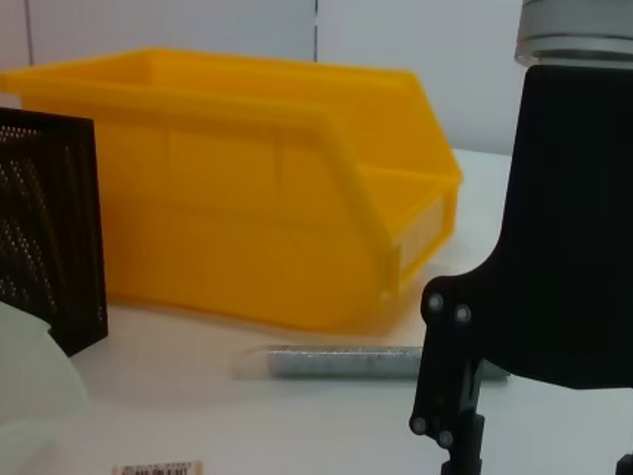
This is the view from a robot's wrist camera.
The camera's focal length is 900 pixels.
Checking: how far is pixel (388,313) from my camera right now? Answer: Looking through the camera, pixel (388,313) is about 491 millimetres away.
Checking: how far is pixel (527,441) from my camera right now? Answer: Looking through the camera, pixel (527,441) is about 369 millimetres away.
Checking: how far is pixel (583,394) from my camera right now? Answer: Looking through the camera, pixel (583,394) is about 408 millimetres away.
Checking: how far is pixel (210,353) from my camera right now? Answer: Looking through the camera, pixel (210,353) is about 444 millimetres away.
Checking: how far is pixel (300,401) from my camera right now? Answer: Looking through the camera, pixel (300,401) is about 398 millimetres away.
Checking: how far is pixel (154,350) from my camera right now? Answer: Looking through the camera, pixel (154,350) is about 448 millimetres away.
